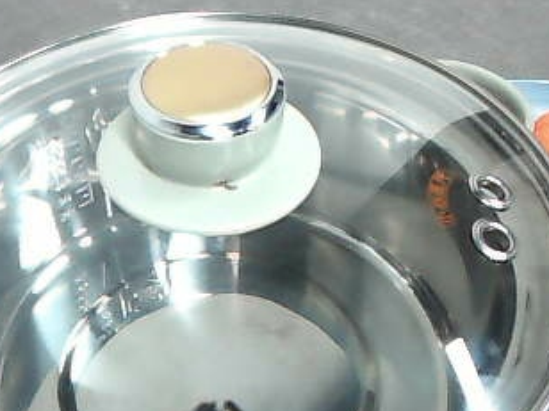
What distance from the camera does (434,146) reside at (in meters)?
0.318

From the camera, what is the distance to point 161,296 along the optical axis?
0.380m

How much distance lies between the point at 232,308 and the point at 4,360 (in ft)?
0.364

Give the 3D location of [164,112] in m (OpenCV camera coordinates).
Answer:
(-0.031, -0.026, 0.231)

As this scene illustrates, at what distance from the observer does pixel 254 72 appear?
0.789 ft

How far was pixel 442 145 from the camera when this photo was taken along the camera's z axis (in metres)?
0.315

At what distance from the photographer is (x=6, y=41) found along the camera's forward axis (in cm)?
58.4

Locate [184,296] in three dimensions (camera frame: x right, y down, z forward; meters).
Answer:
(-0.043, 0.044, 0.384)

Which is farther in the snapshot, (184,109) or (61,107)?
(61,107)

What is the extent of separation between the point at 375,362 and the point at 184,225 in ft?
0.503

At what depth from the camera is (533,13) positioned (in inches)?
24.46

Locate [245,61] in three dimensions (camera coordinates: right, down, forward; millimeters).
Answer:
(-9, -43, 245)

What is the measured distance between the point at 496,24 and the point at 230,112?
431 mm

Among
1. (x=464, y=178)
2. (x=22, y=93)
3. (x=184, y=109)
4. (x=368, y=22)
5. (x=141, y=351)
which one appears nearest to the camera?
(x=184, y=109)

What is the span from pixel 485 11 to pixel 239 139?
0.445m

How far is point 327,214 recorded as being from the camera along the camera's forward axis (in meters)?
0.359

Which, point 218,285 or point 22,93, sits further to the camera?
point 218,285

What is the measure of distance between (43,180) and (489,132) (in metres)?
0.178

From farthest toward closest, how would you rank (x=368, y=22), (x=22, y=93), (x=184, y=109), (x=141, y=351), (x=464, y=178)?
1. (x=368, y=22)
2. (x=141, y=351)
3. (x=22, y=93)
4. (x=464, y=178)
5. (x=184, y=109)

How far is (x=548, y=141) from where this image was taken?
431 mm

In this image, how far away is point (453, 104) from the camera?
1.041 feet

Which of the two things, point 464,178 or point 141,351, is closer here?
point 464,178

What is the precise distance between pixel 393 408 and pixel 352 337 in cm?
4.0
